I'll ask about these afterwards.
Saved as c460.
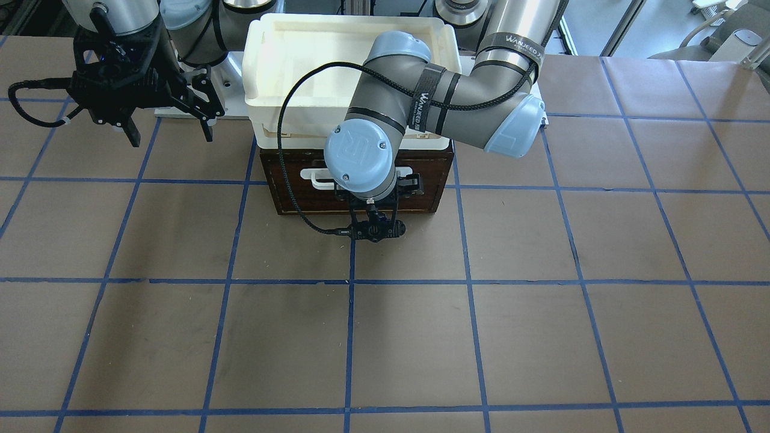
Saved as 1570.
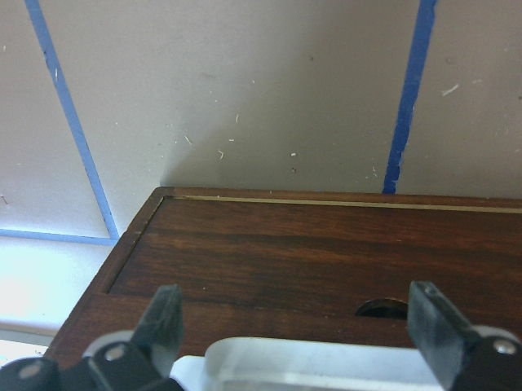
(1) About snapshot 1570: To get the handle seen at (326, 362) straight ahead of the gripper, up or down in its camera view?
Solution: down
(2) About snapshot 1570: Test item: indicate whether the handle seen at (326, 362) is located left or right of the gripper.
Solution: right
